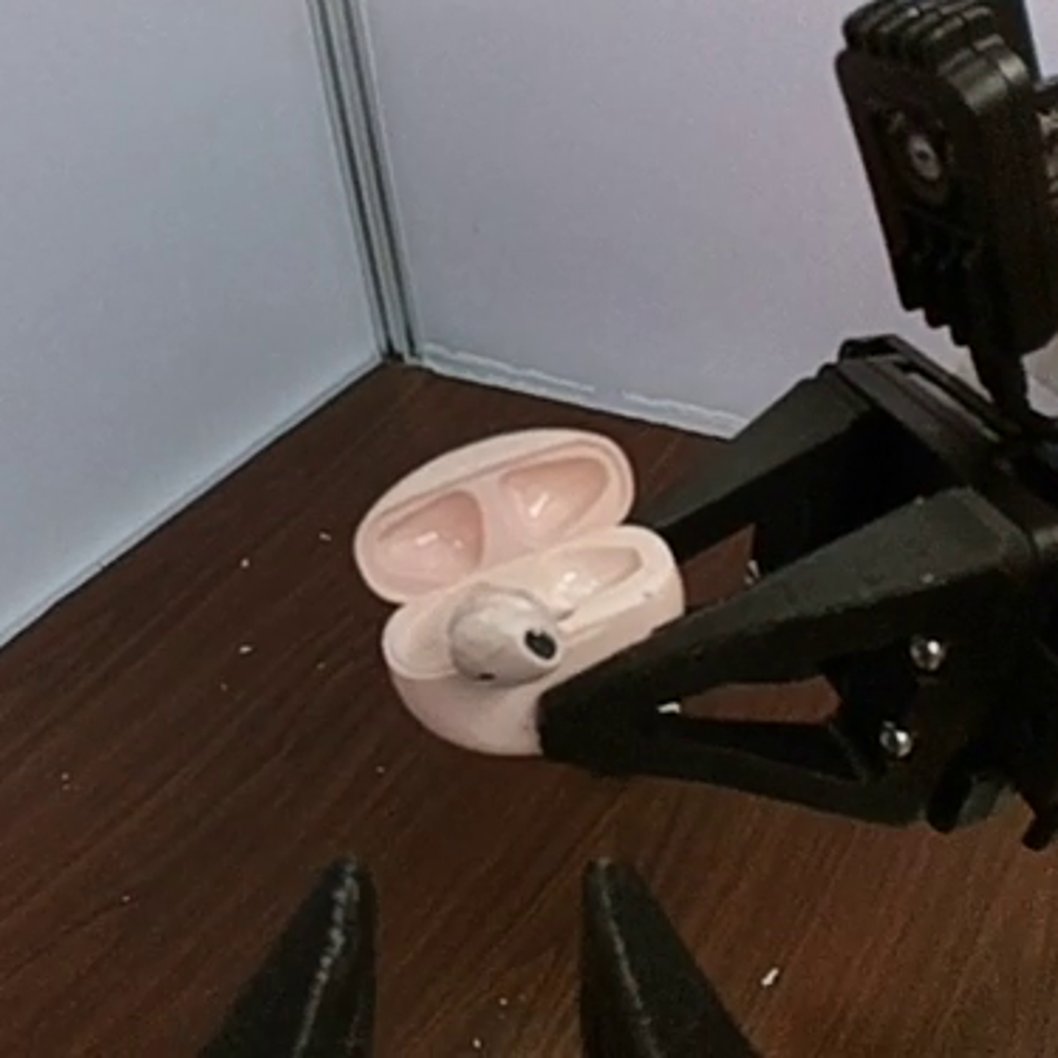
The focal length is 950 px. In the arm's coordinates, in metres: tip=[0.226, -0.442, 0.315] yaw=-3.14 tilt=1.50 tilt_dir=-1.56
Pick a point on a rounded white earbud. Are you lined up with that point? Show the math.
Rounded white earbud: pixel (504, 632)
Where the gripper would land if lowered straight down: below the picture
Offset right in the picture ~ 0.003 m
Offset up in the picture ~ 0.051 m
Picture right, in the arm's axes = (cos(yaw), sin(yaw)) = (cos(-3.14), sin(-3.14)) = (-1.000, -0.002)
Picture up, in the arm's axes = (-sin(yaw), cos(yaw)) = (0.002, -1.000)
Move = offset right * picture right + offset up * picture up = 0.003 * (-1.000, -0.002) + 0.051 * (0.002, -1.000) = (-0.003, -0.051) m
New position = tip + move = (0.226, -0.442) + (-0.003, -0.051) = (0.223, -0.493) m
Length of the move = sqrt((-0.003)**2 + (-0.051)**2) = 0.051 m
Lined up (within 0.02 m)? 0.051 >= 0.02, so no
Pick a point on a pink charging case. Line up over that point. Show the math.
Pink charging case: pixel (516, 513)
Where the gripper would land if lowered straight down: below the picture
Offset right in the picture ~ 0.006 m
Offset up in the picture ~ 0.075 m
Picture right, in the arm's axes = (cos(yaw), sin(yaw)) = (cos(-3.14), sin(-3.14)) = (-1.000, -0.002)
Picture up, in the arm's axes = (-sin(yaw), cos(yaw)) = (0.002, -1.000)
Move = offset right * picture right + offset up * picture up = 0.006 * (-1.000, -0.002) + 0.075 * (0.002, -1.000) = (-0.006, -0.075) m
New position = tip + move = (0.226, -0.442) + (-0.006, -0.075) = (0.220, -0.517) m
Length of the move = sqrt((-0.006)**2 + (-0.075)**2) = 0.075 m
Lined up already (within 0.02 m)? 0.075 >= 0.02, so no
